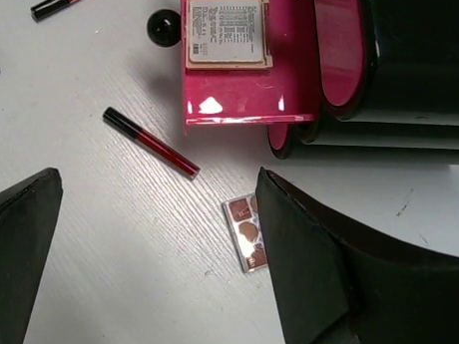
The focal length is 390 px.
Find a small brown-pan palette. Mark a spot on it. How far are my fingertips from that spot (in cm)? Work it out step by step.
Where the fingertips would meet: at (158, 179), depth ≈ 14.9 cm
Small brown-pan palette: at (241, 209), depth ≈ 35.8 cm
Ahead = object depth - fingertip depth = 35.8 - 14.9 = 20.9 cm
Right of the fingertips ≈ 6.8 cm
Down from the fingertips ≈ 5.2 cm
Distance = √(ahead² + right² + down²) = √(20.9² + 6.8² + 5.2²) = 22.6 cm
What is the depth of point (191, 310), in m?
0.34
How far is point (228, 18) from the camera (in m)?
0.32
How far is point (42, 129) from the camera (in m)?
0.37
